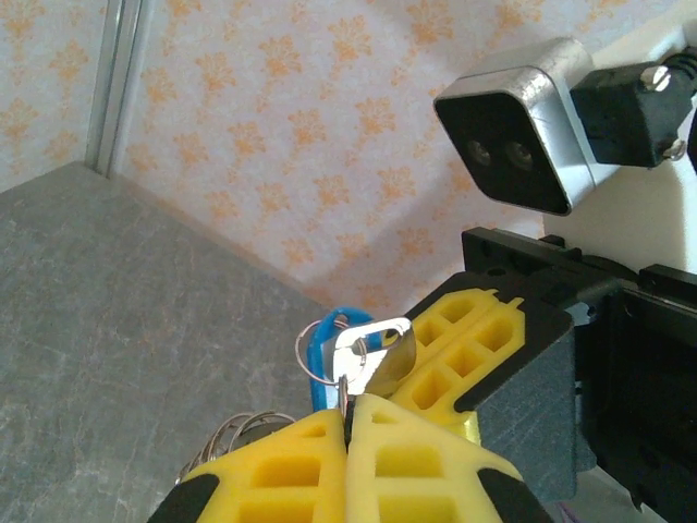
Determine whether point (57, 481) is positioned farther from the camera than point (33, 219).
no
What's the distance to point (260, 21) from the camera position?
20.6 inches
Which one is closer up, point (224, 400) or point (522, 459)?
point (522, 459)
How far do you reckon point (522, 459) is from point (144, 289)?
20.4 inches
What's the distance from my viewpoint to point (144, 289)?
21.2 inches
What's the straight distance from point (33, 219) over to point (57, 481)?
12.9 inches
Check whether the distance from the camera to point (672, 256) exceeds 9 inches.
no
